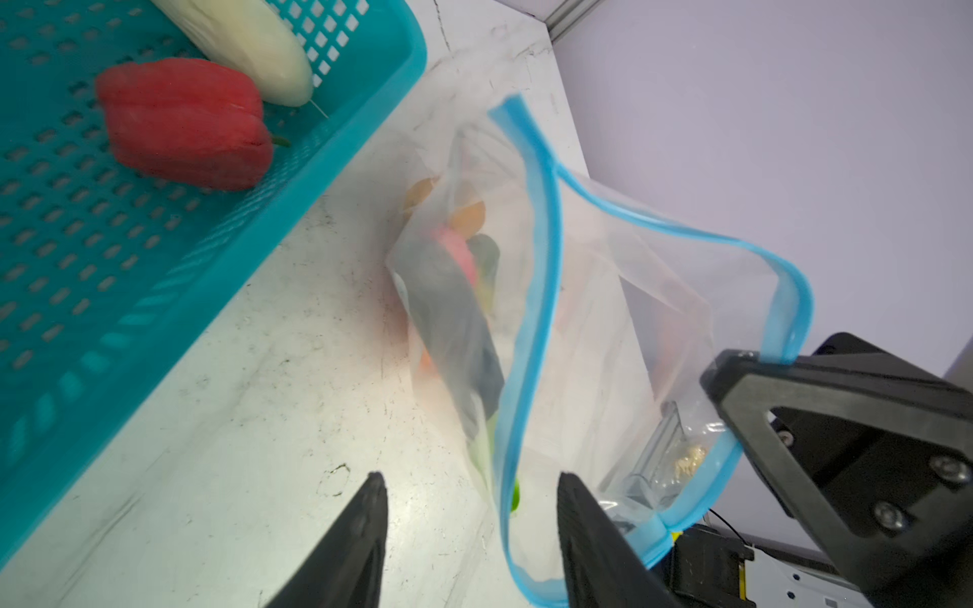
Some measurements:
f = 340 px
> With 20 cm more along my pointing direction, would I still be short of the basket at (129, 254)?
No.
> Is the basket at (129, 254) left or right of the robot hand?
Left.
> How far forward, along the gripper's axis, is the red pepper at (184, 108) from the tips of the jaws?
Approx. 14.4 cm.
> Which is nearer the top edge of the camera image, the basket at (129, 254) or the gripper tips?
The basket at (129, 254).
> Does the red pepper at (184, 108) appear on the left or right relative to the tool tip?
Left.
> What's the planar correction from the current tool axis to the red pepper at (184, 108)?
Left: 15.3 cm, up: 9.1 cm.
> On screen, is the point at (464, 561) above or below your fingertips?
Below.
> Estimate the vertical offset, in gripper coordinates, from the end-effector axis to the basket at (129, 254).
Up: 2.1 cm.
